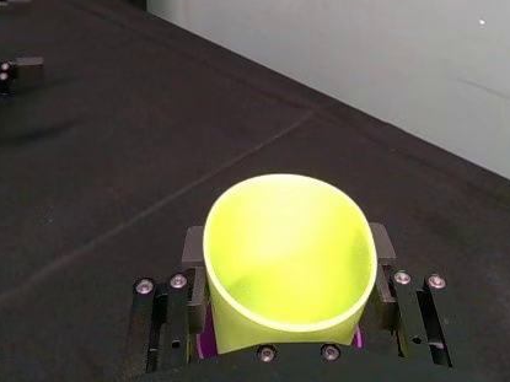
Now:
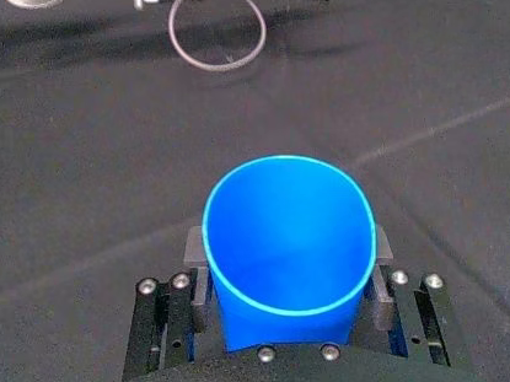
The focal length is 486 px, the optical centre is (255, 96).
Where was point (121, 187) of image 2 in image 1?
out of view
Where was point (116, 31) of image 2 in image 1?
out of view
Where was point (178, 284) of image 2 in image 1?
on the gripper
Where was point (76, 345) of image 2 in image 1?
out of view
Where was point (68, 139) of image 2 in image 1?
out of view
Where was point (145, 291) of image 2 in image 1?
on the gripper
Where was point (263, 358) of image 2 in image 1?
on the gripper
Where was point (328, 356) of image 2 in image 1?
on the gripper
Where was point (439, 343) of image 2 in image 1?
on the gripper
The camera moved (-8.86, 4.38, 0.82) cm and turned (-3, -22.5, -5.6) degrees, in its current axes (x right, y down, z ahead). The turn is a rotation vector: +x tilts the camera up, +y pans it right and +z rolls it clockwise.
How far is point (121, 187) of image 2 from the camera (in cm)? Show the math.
In image 1: out of view, so can't triangulate
Estimated depth ≈ 31.7 cm
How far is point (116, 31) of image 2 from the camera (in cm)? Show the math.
In image 1: out of view, so can't triangulate
Estimated depth ≈ 53.7 cm
